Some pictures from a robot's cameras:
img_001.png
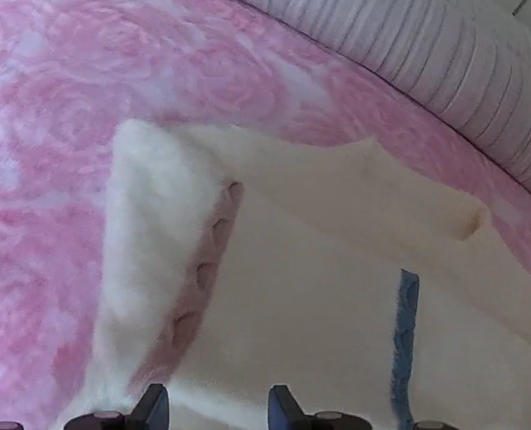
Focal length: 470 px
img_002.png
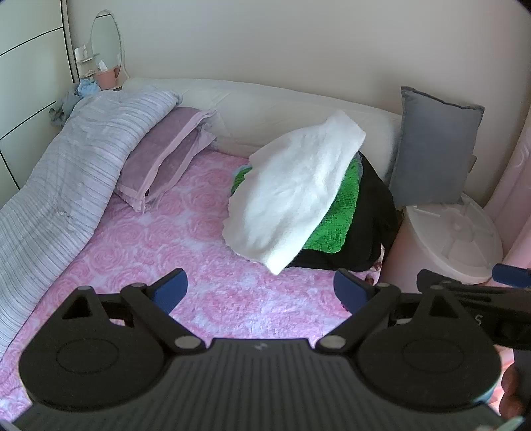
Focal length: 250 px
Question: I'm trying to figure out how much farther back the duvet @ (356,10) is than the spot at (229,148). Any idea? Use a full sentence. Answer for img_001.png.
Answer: The depth gap between the spot at (229,148) and the farther duvet @ (356,10) is 5.9 inches.

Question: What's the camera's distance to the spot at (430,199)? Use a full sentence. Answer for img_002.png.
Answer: The spot at (430,199) is at a depth of 31.4 inches.

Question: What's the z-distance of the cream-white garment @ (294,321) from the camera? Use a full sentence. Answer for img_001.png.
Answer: In camera coordinates, the cream-white garment @ (294,321) has a depth of 9.9 inches.

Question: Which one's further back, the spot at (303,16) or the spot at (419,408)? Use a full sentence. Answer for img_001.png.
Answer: In terms of distance to the camera, between the spot at (303,16) and the spot at (419,408) the larger belongs to the spot at (303,16).

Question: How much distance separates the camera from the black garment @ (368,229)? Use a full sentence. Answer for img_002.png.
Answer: The range from the camera to the black garment @ (368,229) is 25.5 inches.

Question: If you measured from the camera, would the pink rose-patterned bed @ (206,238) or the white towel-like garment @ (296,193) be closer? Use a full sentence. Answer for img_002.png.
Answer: The pink rose-patterned bed @ (206,238) and the white towel-like garment @ (296,193) differ in depth, and the closer of them is the white towel-like garment.

